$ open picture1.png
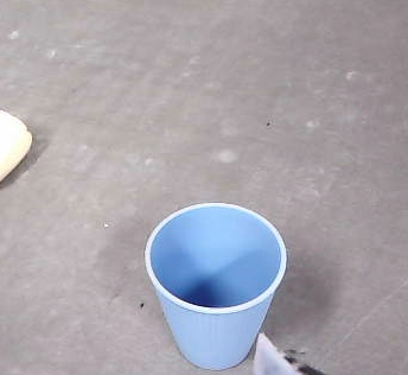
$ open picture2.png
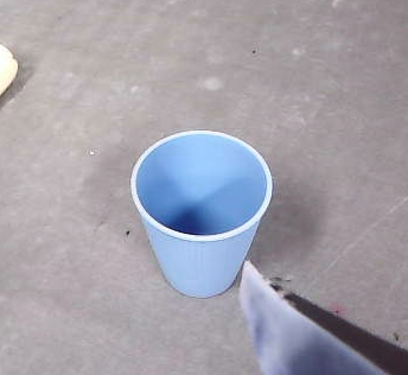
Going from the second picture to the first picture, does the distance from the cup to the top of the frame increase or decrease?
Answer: increase
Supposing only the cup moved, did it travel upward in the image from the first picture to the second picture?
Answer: yes
